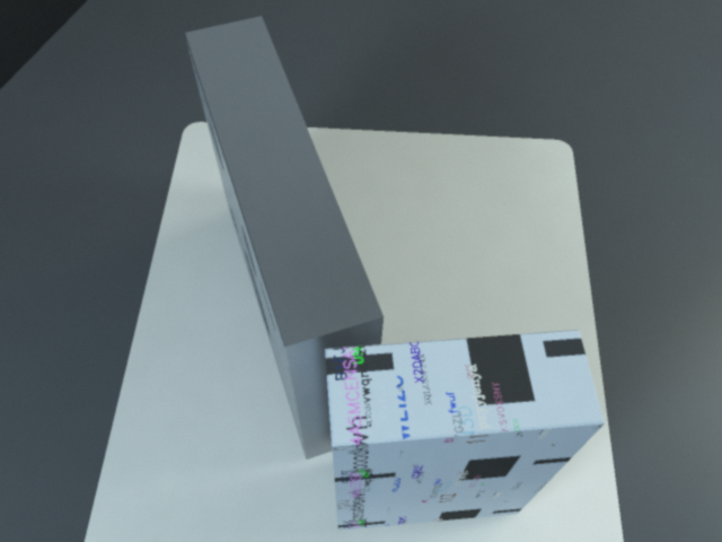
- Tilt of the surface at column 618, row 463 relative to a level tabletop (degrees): 1
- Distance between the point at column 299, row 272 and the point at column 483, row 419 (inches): 3.5
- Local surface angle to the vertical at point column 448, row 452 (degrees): 0
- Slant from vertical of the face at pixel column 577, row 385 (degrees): 90
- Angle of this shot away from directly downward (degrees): 31
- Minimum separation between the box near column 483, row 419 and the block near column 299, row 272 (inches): 0.2
